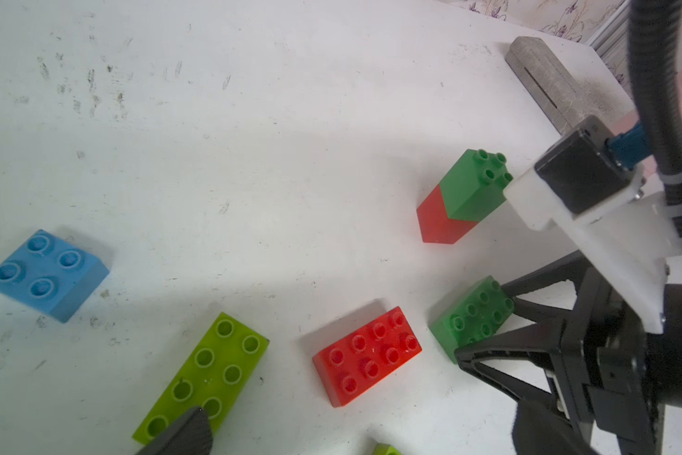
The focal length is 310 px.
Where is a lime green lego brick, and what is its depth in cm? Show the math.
Position in the image: (214, 373)
Edge pixels: (177, 372), (229, 409)
Span in the image = √((229 − 177)² + (409 − 372)²) = 64 px
Actual span ≈ 3.1 cm
Depth = focal length × actual span / span in the image = 310 × 3.1 / 64 = 15.0 cm
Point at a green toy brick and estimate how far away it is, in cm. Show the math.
Position in the image: (478, 177)
Edge pixels: (452, 166), (498, 205)
Span in the image = √((498 − 452)² + (205 − 166)²) = 60 px
Actual span ≈ 4.3 cm
Depth = focal length × actual span / span in the image = 310 × 4.3 / 60 = 22.2 cm
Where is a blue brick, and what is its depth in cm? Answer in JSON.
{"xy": [49, 274], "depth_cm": 15.4}
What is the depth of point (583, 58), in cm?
61.9
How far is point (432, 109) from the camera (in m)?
0.359
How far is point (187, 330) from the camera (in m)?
0.182
